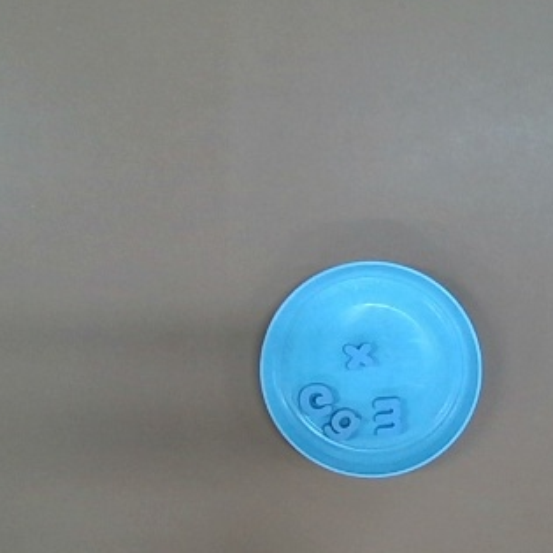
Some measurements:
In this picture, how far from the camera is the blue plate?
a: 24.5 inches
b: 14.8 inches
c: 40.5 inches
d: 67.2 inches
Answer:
a
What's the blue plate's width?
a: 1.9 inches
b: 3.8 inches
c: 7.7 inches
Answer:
c
